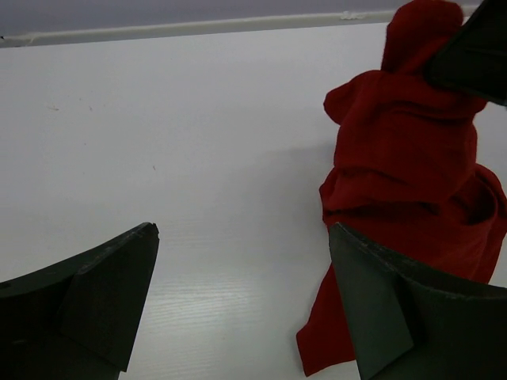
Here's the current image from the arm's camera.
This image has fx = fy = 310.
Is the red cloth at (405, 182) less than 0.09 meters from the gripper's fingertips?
Nope.

